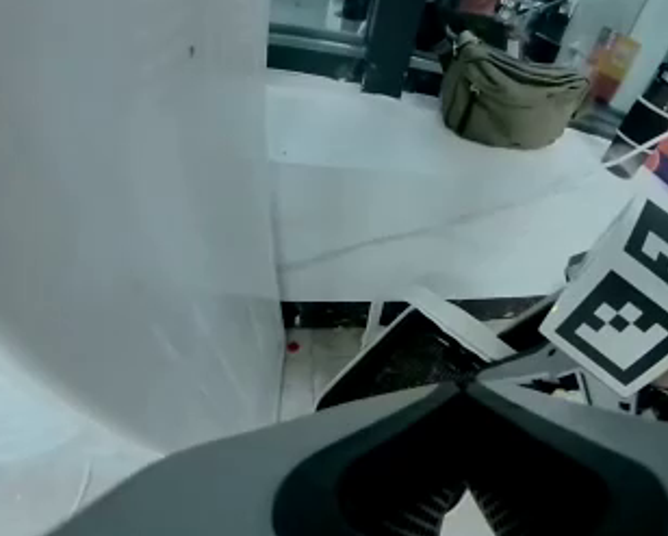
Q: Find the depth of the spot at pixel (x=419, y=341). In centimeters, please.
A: Roughly 51.0 centimeters.
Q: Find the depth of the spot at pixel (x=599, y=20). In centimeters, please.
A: Roughly 55.1 centimeters.
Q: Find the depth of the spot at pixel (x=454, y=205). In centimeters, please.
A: Roughly 45.5 centimeters.
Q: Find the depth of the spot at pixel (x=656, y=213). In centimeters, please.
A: Roughly 11.0 centimeters.
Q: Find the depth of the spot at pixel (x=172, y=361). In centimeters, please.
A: Roughly 17.9 centimeters.
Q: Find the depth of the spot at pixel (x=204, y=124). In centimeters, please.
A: Roughly 18.5 centimeters.
